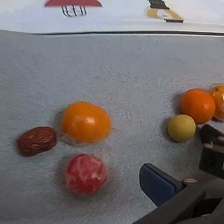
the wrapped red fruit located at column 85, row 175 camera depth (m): 0.163
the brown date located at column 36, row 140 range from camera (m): 0.179
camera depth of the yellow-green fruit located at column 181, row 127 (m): 0.215
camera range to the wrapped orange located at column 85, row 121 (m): 0.183
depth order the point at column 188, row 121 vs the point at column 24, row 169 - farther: point at column 188, row 121
